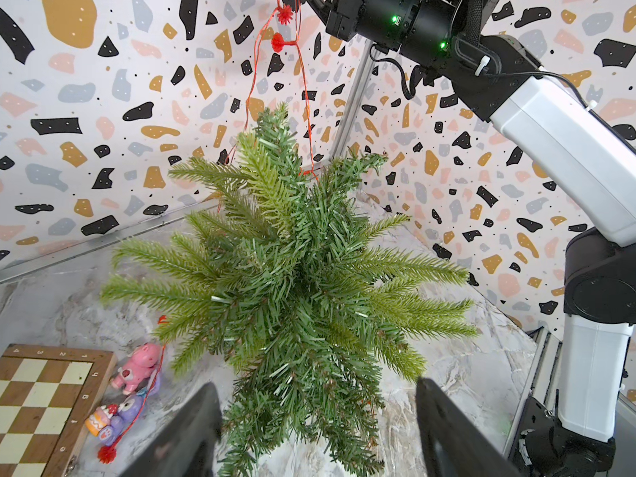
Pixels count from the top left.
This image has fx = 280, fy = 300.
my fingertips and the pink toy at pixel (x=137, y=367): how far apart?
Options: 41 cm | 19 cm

41 cm

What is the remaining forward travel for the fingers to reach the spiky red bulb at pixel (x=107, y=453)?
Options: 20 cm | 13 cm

13 cm

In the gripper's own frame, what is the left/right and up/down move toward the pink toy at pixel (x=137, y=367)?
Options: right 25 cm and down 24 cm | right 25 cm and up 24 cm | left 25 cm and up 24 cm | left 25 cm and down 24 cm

left 25 cm and down 24 cm

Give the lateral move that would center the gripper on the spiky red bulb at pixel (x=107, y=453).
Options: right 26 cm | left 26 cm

left 26 cm

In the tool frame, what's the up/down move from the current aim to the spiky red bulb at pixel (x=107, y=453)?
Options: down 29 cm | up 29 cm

down 29 cm

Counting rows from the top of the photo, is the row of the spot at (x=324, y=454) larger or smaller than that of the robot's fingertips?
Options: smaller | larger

larger

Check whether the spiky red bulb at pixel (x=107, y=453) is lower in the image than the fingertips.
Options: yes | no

yes

